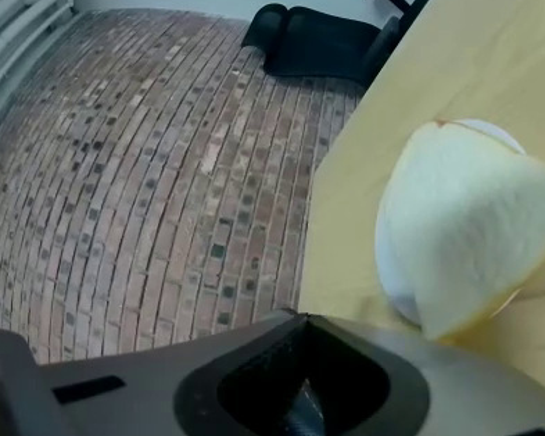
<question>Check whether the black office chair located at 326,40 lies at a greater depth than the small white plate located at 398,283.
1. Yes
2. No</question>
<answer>1</answer>
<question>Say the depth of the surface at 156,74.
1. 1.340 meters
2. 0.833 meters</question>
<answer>2</answer>
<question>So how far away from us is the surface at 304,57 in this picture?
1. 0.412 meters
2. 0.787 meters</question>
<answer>2</answer>
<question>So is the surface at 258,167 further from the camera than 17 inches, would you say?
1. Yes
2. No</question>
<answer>1</answer>
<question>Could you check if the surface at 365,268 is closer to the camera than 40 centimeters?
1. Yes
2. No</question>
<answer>1</answer>
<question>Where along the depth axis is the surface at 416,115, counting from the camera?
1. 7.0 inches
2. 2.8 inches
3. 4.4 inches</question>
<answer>1</answer>
